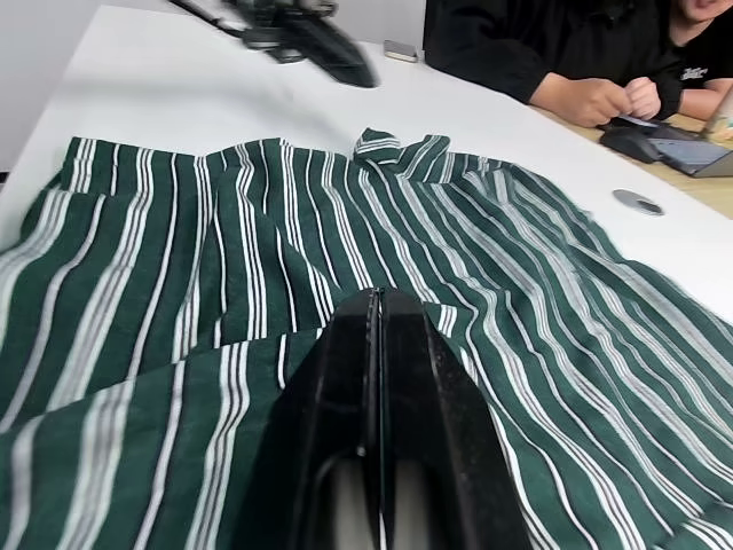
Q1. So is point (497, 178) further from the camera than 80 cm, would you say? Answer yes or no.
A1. no

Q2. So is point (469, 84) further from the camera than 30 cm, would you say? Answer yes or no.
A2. yes

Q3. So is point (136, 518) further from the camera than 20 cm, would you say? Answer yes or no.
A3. no

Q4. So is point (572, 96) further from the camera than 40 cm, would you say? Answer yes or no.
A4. yes

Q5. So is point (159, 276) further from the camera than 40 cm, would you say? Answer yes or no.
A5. no

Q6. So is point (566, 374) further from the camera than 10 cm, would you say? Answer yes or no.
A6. yes

